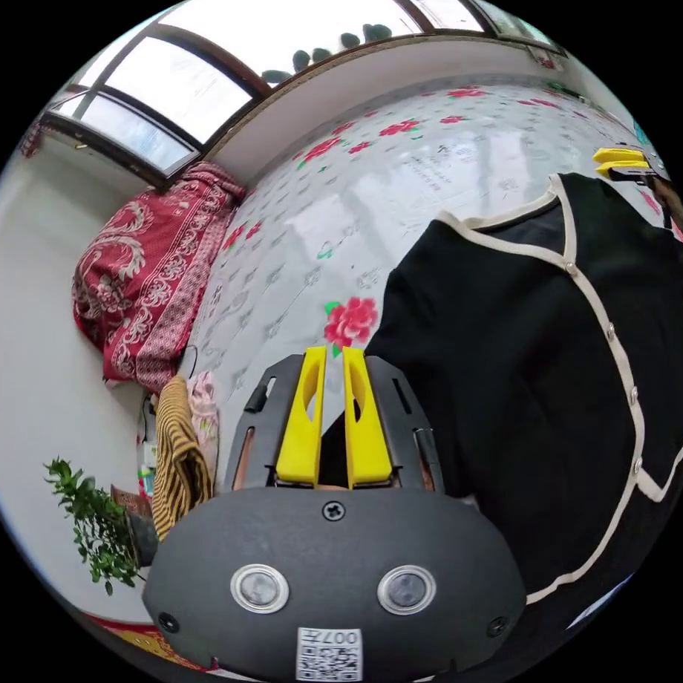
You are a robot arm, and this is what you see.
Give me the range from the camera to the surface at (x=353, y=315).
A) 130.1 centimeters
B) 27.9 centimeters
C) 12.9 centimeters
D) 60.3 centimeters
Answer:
B)
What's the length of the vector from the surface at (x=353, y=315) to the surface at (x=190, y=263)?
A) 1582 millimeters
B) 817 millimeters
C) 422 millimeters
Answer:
B)
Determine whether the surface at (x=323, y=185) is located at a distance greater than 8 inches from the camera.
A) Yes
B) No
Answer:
A)
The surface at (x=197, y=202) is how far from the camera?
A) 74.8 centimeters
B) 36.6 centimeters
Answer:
A)
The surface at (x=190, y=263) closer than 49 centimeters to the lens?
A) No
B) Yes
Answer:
A)
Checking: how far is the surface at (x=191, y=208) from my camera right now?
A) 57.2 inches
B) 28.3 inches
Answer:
B)
